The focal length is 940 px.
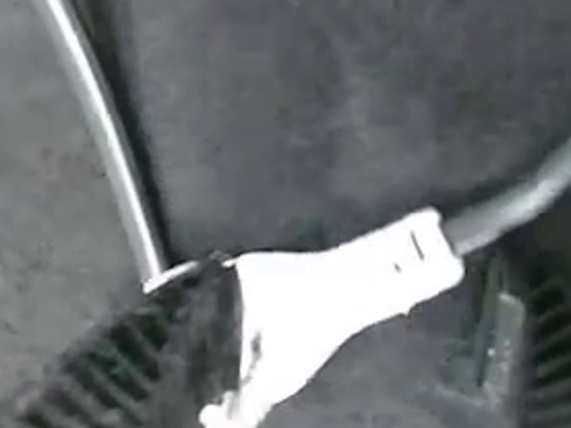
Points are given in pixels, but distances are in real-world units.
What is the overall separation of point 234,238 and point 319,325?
0.02 m

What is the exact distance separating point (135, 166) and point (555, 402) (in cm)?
5.9

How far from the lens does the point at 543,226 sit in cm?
11.0

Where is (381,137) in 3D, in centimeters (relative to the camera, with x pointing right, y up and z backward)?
(1.1, 0.9, -11.1)

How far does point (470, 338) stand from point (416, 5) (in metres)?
0.04

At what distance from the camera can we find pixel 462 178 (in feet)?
0.36

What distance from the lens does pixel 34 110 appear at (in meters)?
0.12

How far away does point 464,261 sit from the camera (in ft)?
0.37

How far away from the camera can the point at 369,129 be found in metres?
0.11

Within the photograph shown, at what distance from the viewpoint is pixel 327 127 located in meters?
0.11

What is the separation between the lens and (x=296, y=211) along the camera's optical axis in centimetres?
11.8

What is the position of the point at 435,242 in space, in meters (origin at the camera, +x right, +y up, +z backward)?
(0.018, -0.003, -0.113)

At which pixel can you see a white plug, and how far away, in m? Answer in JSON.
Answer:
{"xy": [327, 294], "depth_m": 0.118}

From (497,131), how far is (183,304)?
0.141 feet

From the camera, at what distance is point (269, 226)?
0.395 feet
